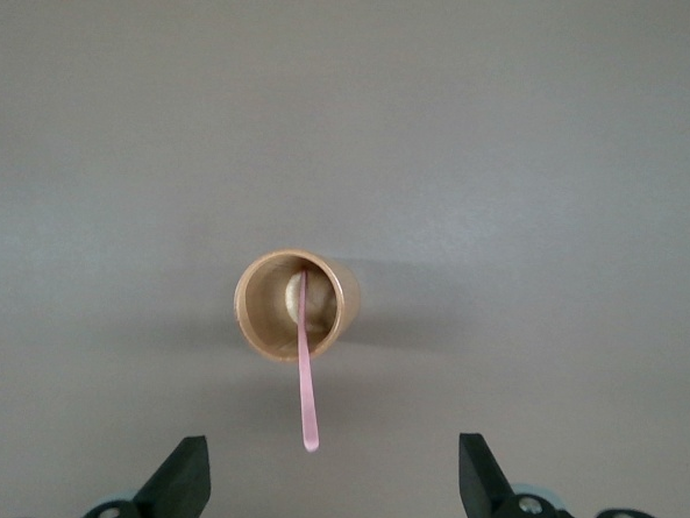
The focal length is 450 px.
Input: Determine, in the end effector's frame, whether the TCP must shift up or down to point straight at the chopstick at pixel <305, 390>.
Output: down
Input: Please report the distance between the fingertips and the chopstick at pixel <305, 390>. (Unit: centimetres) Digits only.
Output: 12.9
